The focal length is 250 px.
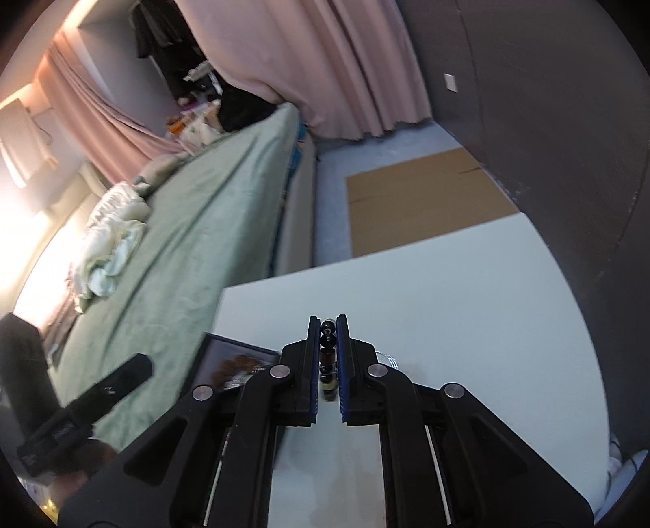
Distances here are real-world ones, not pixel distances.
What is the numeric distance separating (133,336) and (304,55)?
1542 mm

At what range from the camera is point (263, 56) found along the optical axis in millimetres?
1042

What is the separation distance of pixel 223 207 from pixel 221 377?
475 mm

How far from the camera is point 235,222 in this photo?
0.534 m

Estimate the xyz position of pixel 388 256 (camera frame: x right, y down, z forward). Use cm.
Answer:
(7.6, -0.5, 29.5)

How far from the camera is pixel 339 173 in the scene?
1390mm

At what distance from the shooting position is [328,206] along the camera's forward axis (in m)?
1.217

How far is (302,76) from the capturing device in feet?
3.977

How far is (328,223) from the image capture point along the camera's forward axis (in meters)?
1.132

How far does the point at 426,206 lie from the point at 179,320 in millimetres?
944

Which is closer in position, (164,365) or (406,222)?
(164,365)

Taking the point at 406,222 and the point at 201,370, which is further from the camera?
the point at 406,222

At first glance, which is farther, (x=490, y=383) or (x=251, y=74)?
(x=251, y=74)

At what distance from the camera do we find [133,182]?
1.306m

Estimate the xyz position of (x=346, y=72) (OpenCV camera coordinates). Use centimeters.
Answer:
(12.1, -108.6, 114.1)

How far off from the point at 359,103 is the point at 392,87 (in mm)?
234

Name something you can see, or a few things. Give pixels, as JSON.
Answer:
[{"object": "beaded bracelet", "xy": [327, 353]}]

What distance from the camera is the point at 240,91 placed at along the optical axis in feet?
3.865
